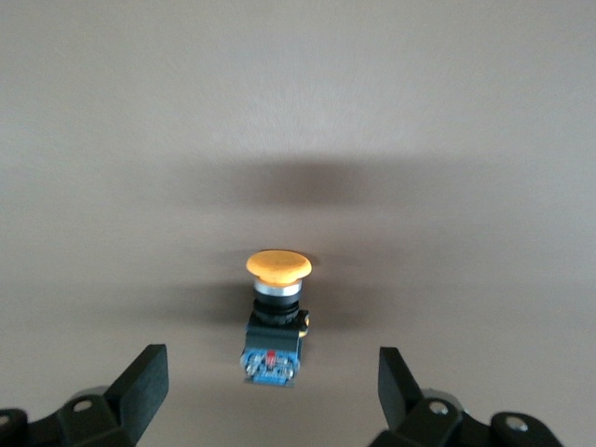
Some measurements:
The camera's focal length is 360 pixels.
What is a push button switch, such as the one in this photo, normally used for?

It is normally pressed by hand to control an electrical circuit, for example to start or stop a machine.

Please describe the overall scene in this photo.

A push button switch with a mushroom-shaped head and a contact block at its base is on a plain, pale surface. Two dark gripper fingers extend into view from the lower left and lower right corners. Soft shadows fall across the surface around the switch.

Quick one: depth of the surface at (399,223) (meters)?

The camera is 0.230 m from the surface at (399,223).

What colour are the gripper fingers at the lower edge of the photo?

The gripper fingers are black.

